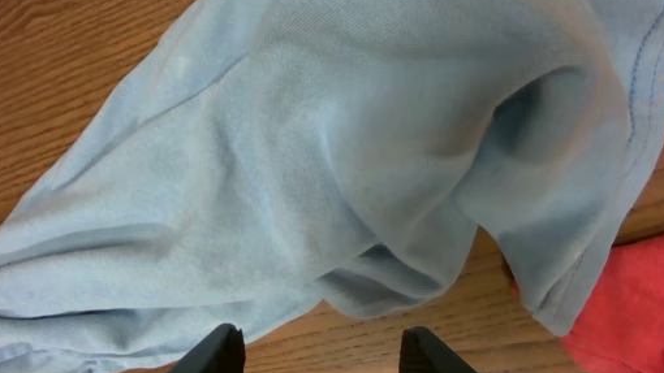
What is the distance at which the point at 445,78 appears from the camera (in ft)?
0.511

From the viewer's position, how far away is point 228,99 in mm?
179

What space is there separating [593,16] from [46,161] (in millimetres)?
252

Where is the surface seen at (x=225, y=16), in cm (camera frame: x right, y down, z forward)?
(-4.5, -7.1, 17.6)

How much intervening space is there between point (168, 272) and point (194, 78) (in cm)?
8.8

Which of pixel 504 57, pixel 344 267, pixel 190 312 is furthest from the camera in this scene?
pixel 190 312

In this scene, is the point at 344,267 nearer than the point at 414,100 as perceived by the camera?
No

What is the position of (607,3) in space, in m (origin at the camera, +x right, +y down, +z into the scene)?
(0.097, -0.065, 0.152)

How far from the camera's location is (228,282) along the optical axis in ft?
0.615

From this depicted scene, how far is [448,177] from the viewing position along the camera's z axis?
0.158 meters

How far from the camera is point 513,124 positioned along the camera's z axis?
15.7 centimetres

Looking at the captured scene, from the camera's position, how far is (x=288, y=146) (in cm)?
16.9

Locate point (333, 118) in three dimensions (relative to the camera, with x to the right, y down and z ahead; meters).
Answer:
(0.001, -0.026, 0.165)

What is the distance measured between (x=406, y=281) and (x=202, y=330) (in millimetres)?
103

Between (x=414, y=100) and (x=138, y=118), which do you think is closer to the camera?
(x=414, y=100)

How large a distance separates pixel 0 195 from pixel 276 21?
0.180m

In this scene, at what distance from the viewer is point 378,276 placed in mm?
181

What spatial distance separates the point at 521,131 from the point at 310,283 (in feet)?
0.343

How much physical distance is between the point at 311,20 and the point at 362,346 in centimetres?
14.5

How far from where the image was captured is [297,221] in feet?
0.565

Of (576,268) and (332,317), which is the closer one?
(576,268)

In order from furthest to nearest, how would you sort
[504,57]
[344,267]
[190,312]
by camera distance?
[190,312]
[344,267]
[504,57]

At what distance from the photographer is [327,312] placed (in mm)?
198
